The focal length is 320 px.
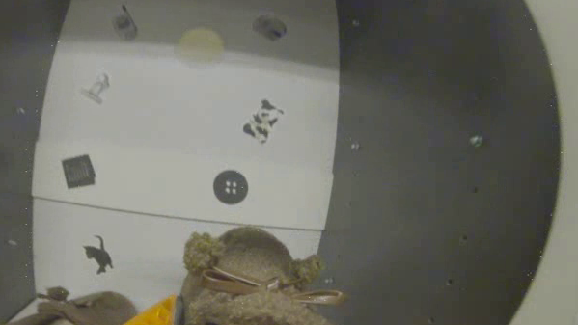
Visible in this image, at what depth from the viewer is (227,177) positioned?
339mm

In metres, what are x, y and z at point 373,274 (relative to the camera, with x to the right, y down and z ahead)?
(0.079, 0.105, 0.250)

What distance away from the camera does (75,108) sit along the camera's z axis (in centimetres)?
29.1

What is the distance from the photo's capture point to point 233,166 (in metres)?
0.342

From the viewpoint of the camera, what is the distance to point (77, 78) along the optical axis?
11.46 inches

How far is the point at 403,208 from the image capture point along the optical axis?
0.234m

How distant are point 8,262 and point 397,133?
41.2 centimetres

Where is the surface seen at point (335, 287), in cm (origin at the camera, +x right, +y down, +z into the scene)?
(5.6, 14.5, 30.5)

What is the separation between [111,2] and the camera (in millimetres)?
303

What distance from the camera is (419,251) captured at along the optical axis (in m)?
0.204

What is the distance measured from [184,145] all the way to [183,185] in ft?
0.167

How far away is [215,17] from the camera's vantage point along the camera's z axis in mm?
343

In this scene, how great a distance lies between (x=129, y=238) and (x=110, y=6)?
1.087 ft

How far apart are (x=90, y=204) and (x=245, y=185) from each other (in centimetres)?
17.7

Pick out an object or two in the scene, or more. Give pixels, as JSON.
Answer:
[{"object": "brown shoe", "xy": [261, 275]}]
